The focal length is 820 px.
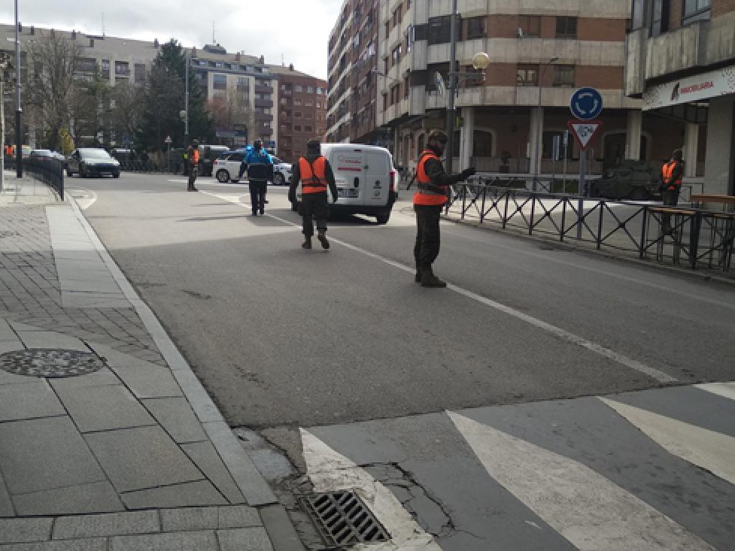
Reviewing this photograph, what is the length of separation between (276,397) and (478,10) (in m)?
51.8

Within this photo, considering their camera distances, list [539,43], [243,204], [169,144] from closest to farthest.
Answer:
[243,204] < [539,43] < [169,144]

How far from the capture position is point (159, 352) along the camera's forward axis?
20.8 ft

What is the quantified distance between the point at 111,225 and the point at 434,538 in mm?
13709

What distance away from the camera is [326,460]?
14.7 feet

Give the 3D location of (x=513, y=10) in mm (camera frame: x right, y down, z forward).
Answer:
(9281, -16879, 52680)

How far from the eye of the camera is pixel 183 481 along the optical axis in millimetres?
3939

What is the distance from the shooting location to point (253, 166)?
18.8 meters

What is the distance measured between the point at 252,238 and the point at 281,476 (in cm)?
1082

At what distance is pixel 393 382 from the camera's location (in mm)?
5895

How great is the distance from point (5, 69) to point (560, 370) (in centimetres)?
3115

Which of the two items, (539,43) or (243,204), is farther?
(539,43)

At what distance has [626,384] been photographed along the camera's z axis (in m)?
6.04

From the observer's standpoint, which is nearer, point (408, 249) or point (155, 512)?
point (155, 512)

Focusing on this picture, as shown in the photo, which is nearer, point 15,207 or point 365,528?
point 365,528

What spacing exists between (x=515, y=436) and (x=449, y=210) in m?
19.6

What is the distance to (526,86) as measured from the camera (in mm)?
52248

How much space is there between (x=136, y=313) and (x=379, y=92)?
6762cm

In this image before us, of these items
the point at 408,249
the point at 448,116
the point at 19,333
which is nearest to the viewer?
the point at 19,333

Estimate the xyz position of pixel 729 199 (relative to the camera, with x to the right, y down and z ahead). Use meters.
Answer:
(7.52, -1.58, 17.42)

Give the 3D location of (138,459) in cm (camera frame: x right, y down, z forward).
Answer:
(-118, 95, 416)

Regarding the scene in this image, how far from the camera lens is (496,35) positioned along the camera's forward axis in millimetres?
52881

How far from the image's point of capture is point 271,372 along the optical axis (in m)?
6.06
